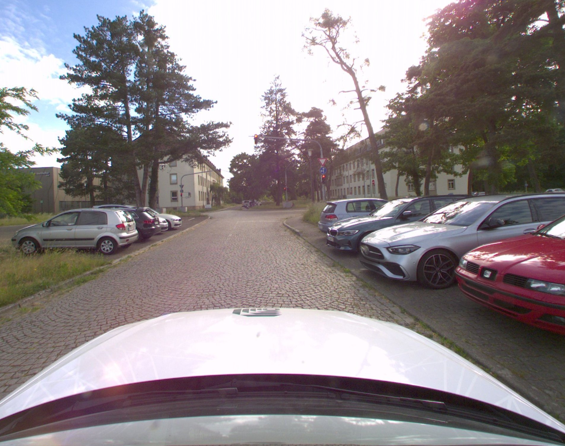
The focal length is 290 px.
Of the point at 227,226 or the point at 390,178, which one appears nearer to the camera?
the point at 227,226

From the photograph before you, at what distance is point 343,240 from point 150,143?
2369cm

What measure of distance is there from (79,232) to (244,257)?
18.2 feet

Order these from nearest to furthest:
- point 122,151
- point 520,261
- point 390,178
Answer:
point 520,261 → point 122,151 → point 390,178

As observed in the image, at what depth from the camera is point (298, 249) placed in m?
9.42

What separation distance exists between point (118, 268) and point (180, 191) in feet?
171

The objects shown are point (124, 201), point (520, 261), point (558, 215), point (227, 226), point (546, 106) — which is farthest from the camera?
point (124, 201)

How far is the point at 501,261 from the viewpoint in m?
3.62

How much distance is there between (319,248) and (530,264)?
6.04 meters

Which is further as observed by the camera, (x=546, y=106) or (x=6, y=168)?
(x=546, y=106)

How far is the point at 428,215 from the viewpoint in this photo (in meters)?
6.74

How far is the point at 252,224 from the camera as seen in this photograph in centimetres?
1863

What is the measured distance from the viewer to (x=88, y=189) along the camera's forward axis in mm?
44660

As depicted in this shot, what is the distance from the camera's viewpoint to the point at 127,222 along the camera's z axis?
950 centimetres

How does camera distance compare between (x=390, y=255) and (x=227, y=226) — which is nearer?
(x=390, y=255)

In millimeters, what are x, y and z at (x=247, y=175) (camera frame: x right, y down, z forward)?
(-7951, -10430, 63491)

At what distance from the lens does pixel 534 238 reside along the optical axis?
4.01m

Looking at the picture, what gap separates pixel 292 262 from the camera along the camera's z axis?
23.9 feet

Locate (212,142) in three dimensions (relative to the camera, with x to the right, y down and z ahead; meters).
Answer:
(-6.94, -7.81, 27.20)

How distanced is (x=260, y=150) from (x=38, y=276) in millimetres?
50476

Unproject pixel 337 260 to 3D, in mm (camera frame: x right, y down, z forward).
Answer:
(1335, 914, 7567)

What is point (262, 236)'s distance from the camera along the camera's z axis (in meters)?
12.3

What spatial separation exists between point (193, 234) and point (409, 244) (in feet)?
37.2
